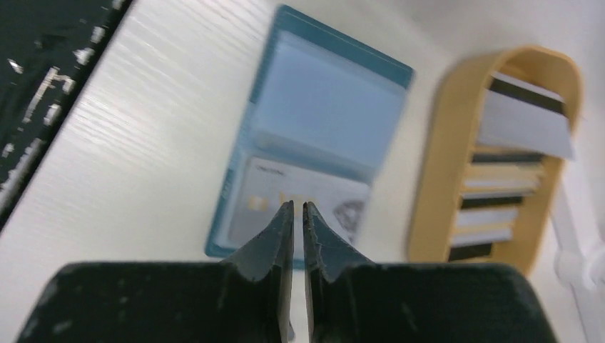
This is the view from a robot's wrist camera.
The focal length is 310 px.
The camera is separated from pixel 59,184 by sixteen centimetres.
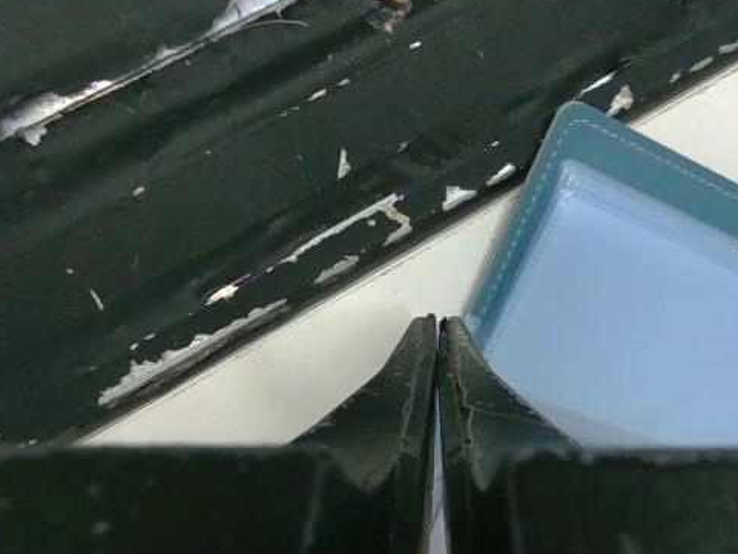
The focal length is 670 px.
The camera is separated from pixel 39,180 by fifteen centimetres.
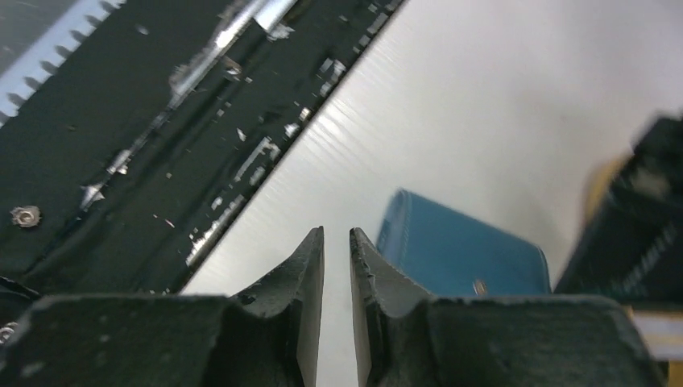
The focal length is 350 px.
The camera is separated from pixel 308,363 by eight centimetres.
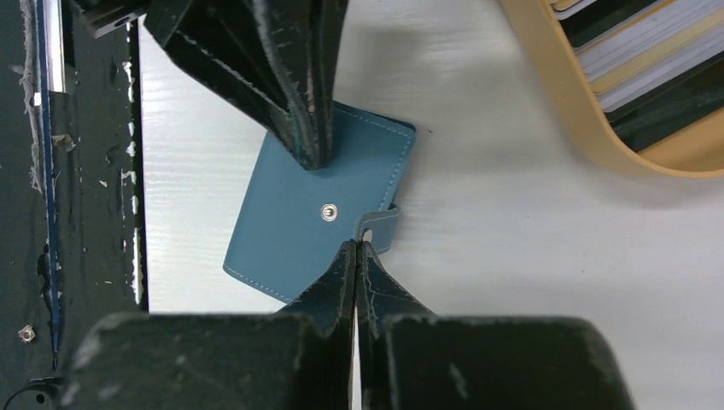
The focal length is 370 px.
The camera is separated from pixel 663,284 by eighteen centimetres.
